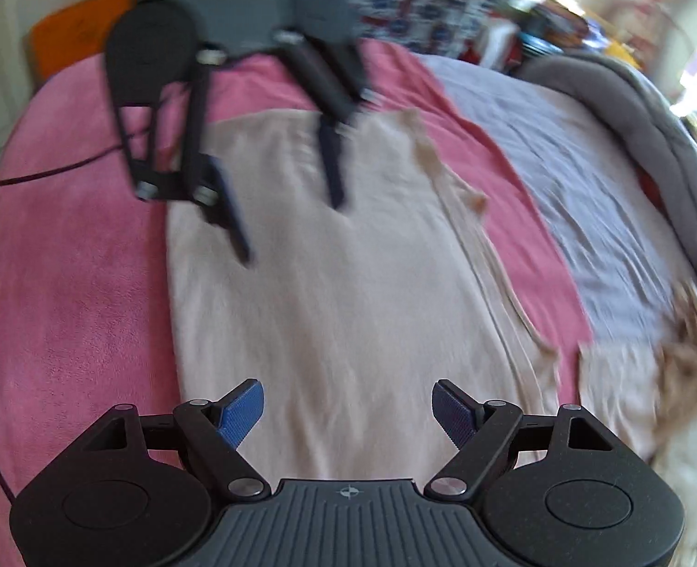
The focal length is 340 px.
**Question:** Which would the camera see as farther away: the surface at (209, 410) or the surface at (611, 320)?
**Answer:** the surface at (611, 320)

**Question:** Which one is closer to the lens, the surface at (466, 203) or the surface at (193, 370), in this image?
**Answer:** the surface at (193, 370)

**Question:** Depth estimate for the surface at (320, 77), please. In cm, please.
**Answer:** 14.5 cm

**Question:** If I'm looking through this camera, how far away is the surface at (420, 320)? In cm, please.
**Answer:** 20.8 cm

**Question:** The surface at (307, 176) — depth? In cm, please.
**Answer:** 23.8 cm

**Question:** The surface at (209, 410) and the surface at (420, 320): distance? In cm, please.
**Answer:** 14.7 cm

